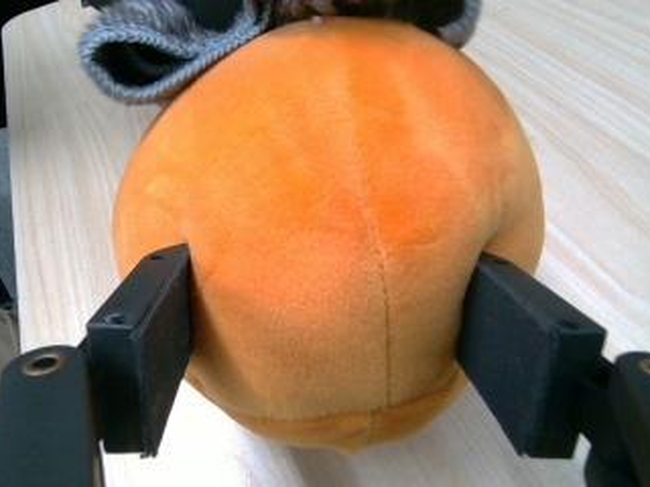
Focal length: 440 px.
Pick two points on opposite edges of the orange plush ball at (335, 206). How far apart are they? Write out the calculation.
True size ≈ 9.1 cm
Edges: (212, 401), (440, 43)
Apparent size = √((440 − 212)² + (401 − 43)²) = 424 px
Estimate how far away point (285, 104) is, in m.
0.085
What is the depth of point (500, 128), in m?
0.089
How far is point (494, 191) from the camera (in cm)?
8.4
